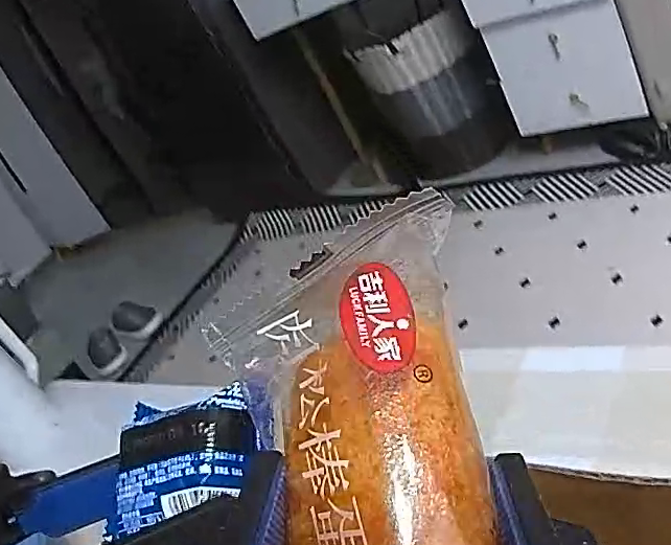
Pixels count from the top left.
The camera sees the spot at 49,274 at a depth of 3.09 m.
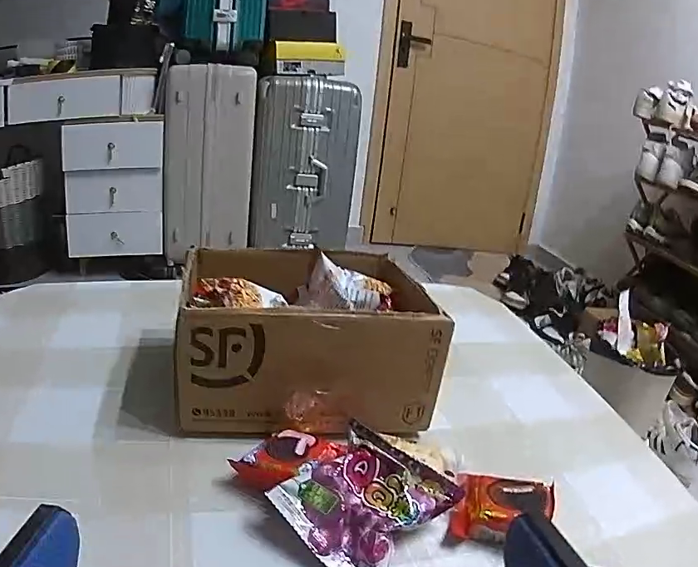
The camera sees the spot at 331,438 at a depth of 0.39 m.
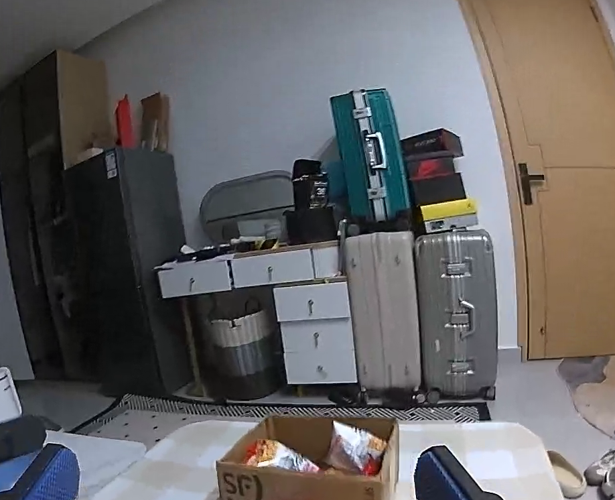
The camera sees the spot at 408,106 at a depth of 2.07 m.
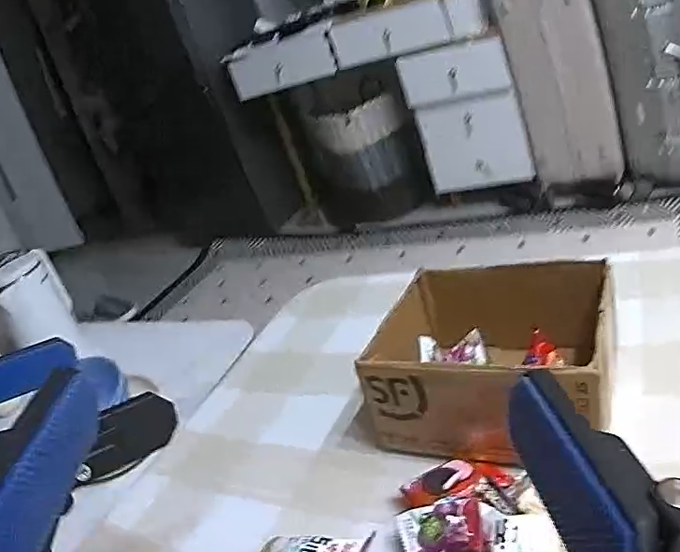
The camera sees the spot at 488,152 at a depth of 1.76 m.
